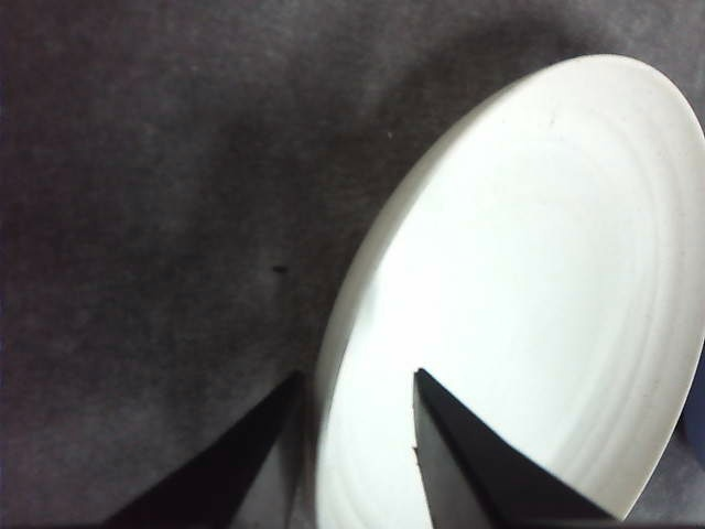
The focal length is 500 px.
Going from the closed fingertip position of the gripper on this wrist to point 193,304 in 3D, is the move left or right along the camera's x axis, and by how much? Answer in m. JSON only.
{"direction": "left", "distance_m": 0.041}

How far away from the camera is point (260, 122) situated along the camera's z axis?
118 millimetres

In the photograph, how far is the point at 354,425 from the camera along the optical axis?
13.9 centimetres

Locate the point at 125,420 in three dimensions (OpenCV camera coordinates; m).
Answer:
(-0.054, 0.036, 0.116)

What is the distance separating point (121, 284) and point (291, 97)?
0.058 meters

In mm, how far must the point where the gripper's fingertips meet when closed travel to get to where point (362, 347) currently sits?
14

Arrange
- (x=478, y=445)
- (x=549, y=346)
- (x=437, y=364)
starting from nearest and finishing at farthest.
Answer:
1. (x=478, y=445)
2. (x=437, y=364)
3. (x=549, y=346)

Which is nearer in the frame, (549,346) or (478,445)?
(478,445)

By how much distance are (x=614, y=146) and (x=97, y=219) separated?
0.164 meters

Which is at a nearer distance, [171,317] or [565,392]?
[171,317]

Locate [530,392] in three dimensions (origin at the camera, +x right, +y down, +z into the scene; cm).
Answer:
(6.8, 5.1, 20.1)

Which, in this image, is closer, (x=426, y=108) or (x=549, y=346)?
(x=426, y=108)

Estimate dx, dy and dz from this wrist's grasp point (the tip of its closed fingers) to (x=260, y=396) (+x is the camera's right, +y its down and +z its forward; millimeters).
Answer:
(-28, 6, 12)

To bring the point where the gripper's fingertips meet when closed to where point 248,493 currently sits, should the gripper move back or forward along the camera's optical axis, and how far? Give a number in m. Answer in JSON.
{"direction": "back", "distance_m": 0.044}

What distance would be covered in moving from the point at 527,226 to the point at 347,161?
7.2cm

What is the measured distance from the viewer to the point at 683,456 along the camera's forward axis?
0.315 metres

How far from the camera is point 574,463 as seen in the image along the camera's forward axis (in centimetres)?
22.4

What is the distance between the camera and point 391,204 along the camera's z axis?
11.2 cm

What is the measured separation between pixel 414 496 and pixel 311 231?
96 mm

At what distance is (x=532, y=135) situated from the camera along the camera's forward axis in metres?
0.153

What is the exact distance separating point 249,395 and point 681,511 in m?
0.347

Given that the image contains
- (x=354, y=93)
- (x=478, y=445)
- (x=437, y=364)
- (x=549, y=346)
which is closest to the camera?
(x=478, y=445)

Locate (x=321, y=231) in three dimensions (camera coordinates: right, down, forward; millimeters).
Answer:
(-11, -9, 134)

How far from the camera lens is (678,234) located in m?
0.218

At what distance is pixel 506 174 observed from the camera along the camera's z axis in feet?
0.506

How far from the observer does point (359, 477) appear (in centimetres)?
14.5

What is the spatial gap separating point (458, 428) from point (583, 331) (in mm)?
144
